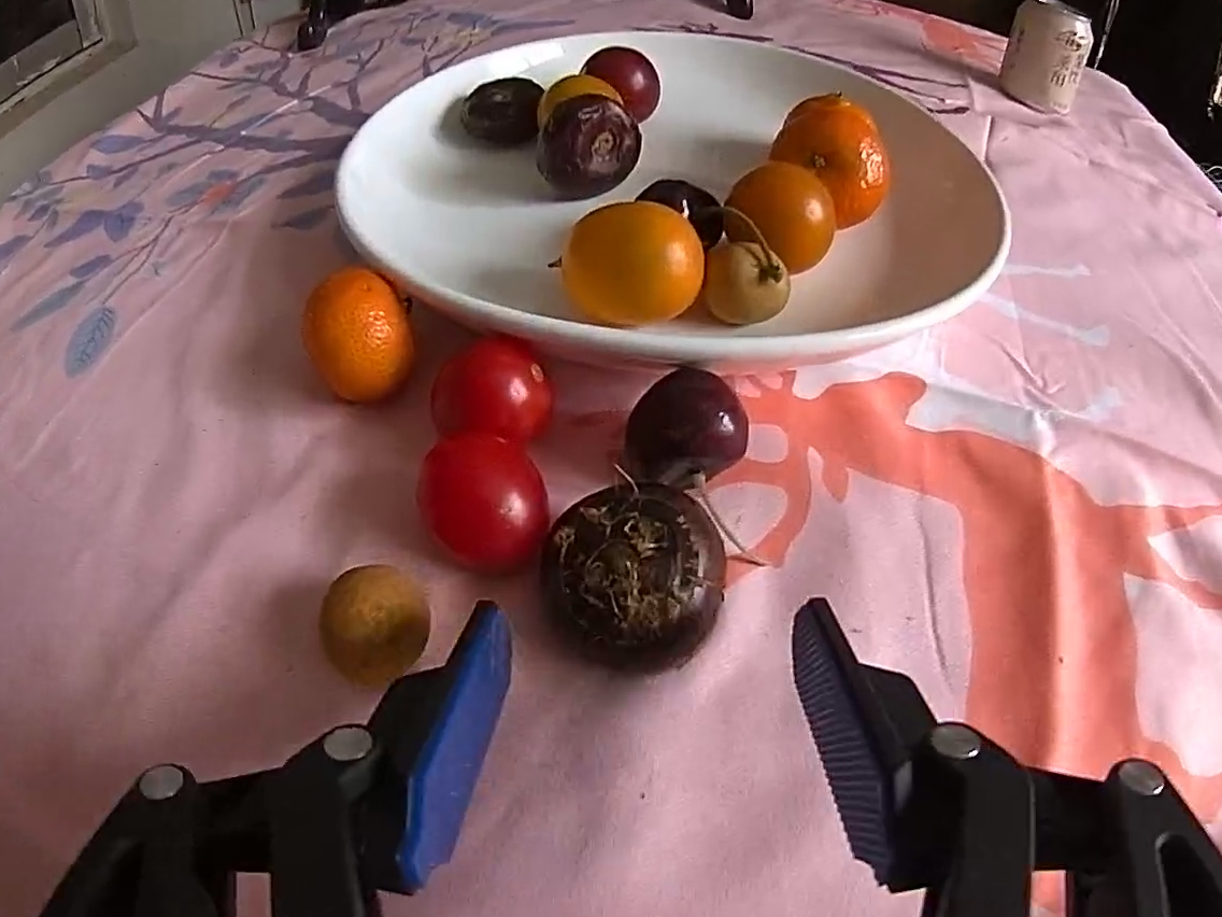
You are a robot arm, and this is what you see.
what is distance of the white plate to the camera
=> 9.1 inches
will need to grip the red tomato @ column 479, row 490, how wide is it
=> 1.1 inches
The red tomato @ column 479, row 490 and the can: which of them is farther from the lens?
=> the can
